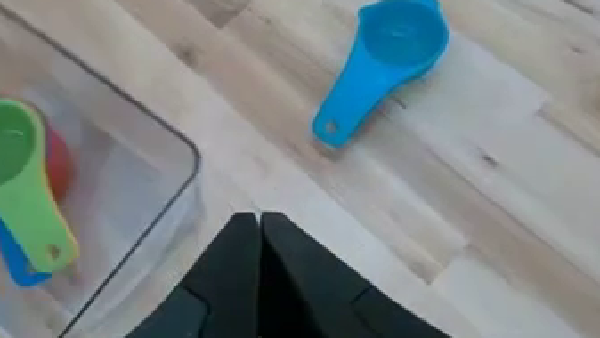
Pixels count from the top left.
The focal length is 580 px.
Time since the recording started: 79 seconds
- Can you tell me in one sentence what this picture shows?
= A blue measuring cup lies on a wooden surface near a clear container holding more colourful cups, with a black gripper at the bottom edge.
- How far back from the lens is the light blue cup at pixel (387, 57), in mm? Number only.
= 457
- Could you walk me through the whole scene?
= A light wood-plank surface fills the background, with a bright blue measuring cup lying on it towards the upper right. On the left is a clear, dark-rimmed container holding a green measuring cup stacked over red and blue pieces. The dark tips of a gripper reach in from the bottom.
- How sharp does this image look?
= Slightly blurry and soft
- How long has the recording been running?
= 79 seconds
